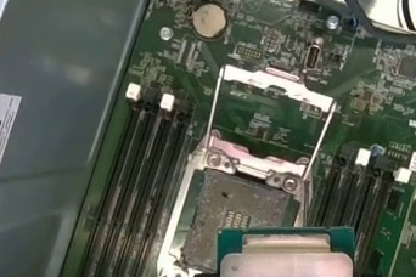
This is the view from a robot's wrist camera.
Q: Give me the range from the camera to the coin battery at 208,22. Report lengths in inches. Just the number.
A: 11.3
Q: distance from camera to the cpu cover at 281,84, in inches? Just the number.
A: 9.5
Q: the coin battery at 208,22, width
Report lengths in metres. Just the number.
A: 0.022
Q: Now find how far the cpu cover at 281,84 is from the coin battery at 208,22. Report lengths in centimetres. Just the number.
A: 7.3
